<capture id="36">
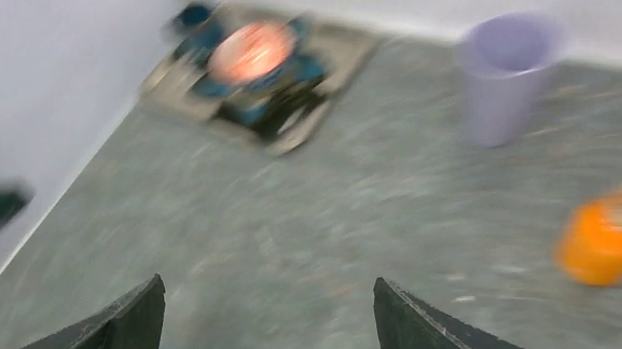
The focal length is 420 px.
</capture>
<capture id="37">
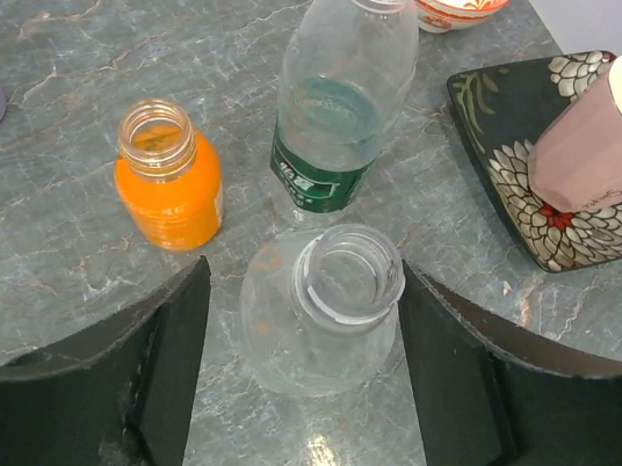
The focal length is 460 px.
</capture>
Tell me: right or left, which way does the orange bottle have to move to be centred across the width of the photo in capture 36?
left
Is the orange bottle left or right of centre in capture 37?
left
